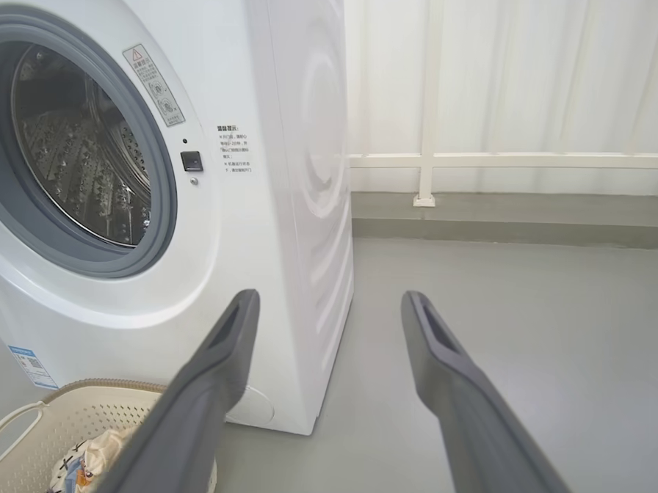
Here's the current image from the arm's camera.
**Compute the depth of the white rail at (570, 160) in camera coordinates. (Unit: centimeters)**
Roughly 113 cm.

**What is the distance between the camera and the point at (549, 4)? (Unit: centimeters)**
About 102 cm.

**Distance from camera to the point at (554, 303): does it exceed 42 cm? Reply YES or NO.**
YES

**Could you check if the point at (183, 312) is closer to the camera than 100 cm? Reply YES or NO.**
YES

